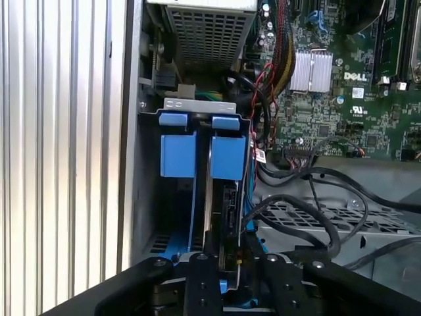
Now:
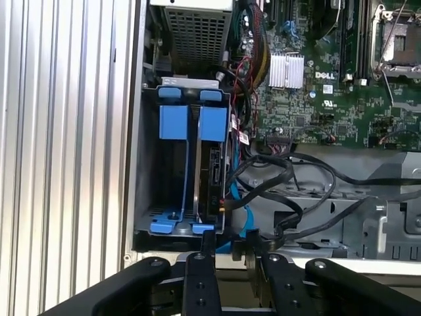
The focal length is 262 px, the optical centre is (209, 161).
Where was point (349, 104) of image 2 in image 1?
[382, 110]
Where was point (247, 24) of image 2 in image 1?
[266, 15]
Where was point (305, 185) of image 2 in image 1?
[325, 202]
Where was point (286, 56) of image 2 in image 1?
[311, 53]
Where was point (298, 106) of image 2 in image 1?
[323, 113]
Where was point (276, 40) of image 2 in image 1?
[300, 33]
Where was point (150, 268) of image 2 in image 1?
on the gripper
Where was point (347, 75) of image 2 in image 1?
[383, 77]
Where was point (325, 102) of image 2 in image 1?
[354, 108]
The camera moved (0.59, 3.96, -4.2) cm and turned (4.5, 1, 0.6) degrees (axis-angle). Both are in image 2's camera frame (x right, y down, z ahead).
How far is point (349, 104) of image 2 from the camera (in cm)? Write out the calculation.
Match in image 1: (382, 110)
Lens distortion: small
With the camera's turn undone = (382, 110) rotated by (-4.5, -1, -0.6) degrees = (373, 130)
Shift in y = 130 - 104 = 26 px
Pixels from centre = 130 - 161 = -31 px
Depth = (focal length * move down - pixels from centre * move ahead) / shift = (262 * 3.96 - (-31) * (-4.2)) / 26 = (1037.52 - 130.2) / 26 = 907.32 / 26 = 34.9 cm
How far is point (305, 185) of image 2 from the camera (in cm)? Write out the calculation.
Match in image 1: (325, 202)
Lens distortion: small
With the camera's turn undone = (325, 202) rotated by (-4.5, -1, -0.6) degrees = (322, 222)
Shift in y = 222 - 185 = 37 px
Pixels from centre = 222 - 161 = 61 px
Depth = (focal length * move down - pixels from centre * move ahead) / shift = (262 * 3.96 - 61 * (-4.2)) / 37 = (1037.52 - (-256.2)) / 37 = 1293.72 / 37 = 35.0 cm
